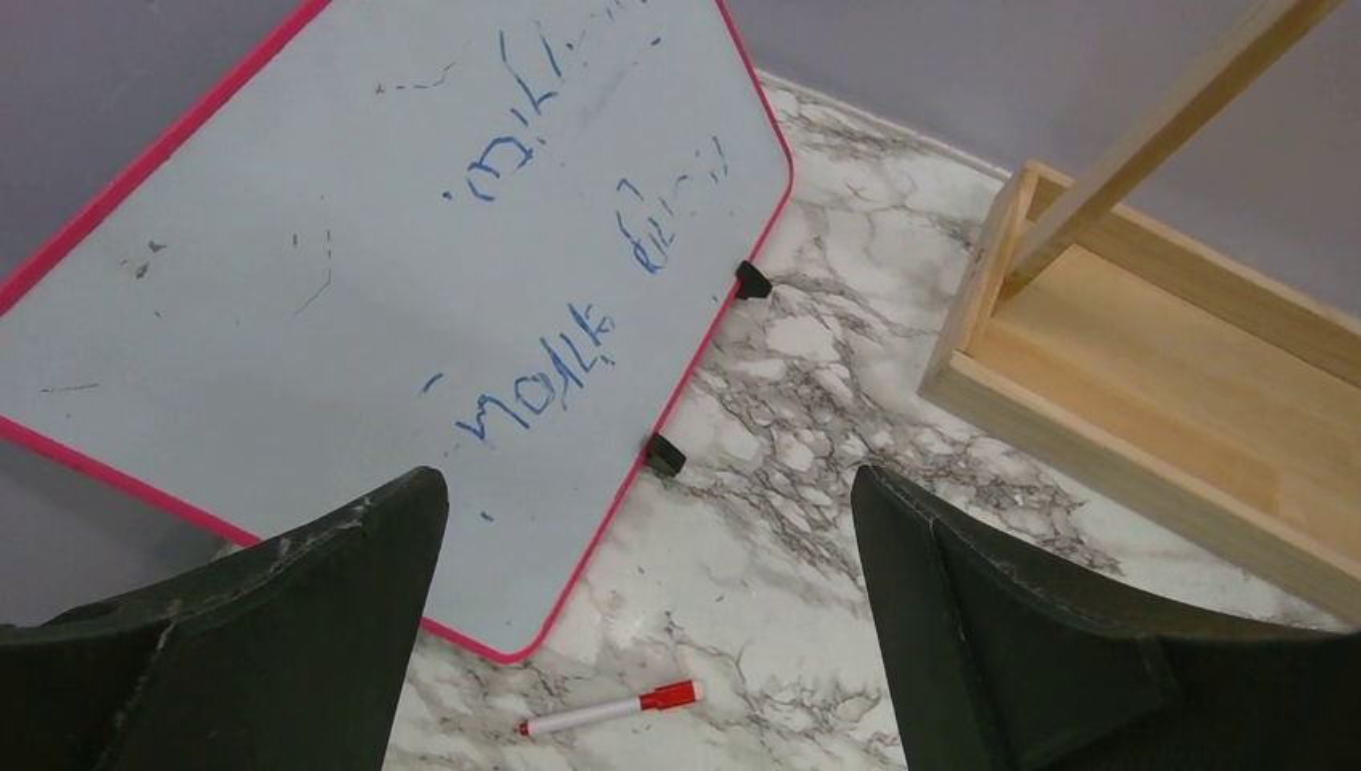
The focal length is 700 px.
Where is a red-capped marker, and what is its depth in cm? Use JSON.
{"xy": [678, 694], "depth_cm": 41.8}
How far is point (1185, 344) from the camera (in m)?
0.597
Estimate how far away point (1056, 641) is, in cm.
7.1
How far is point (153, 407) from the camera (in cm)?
24.8
